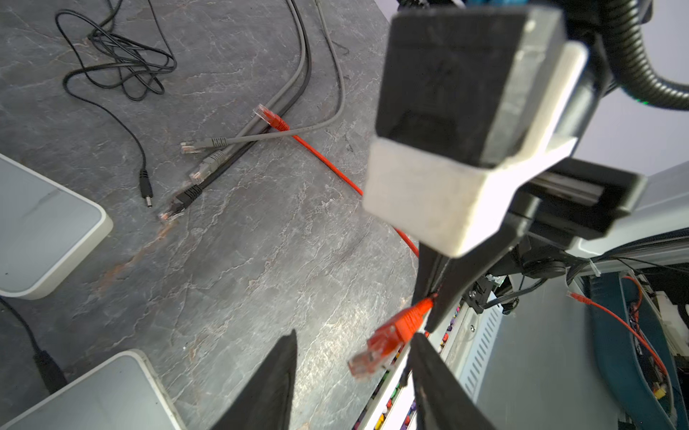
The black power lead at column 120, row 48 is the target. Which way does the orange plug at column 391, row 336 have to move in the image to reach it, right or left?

left

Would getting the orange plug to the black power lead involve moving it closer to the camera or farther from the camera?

farther

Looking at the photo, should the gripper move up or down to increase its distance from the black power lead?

down

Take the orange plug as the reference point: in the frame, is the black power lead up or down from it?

up

